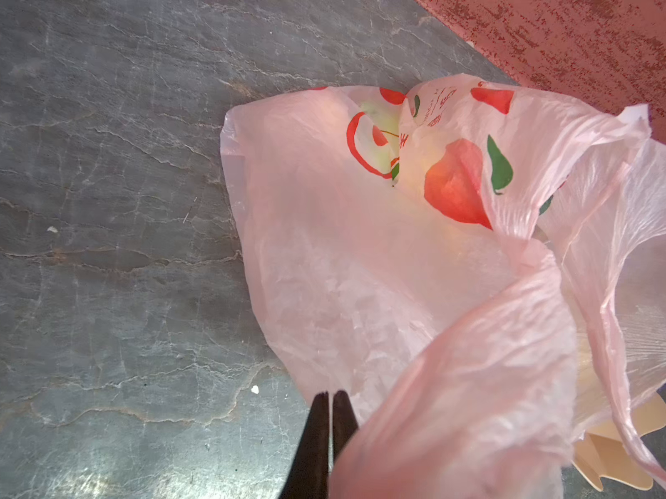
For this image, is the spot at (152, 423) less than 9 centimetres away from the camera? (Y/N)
N

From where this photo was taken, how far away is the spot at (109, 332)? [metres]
Maybe 0.206 metres.

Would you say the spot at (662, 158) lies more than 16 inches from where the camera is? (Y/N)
N

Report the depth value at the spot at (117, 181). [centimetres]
I'd say 22.8 centimetres.

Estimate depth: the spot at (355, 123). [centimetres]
Around 28.1 centimetres.

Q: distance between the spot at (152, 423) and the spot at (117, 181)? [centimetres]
Straight line: 17.9 centimetres.

